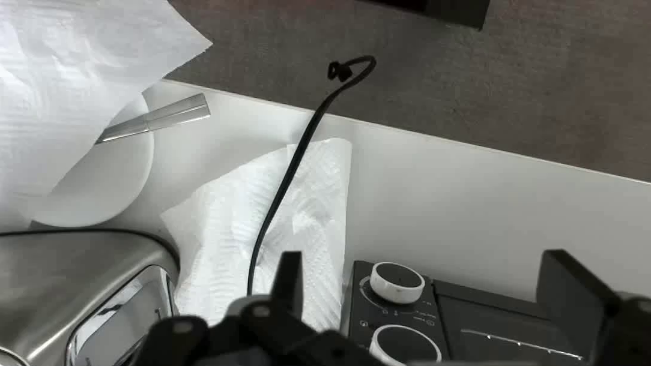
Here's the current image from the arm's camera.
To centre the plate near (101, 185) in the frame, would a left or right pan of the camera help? left
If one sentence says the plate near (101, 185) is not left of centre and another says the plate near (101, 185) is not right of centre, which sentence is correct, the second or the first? the second
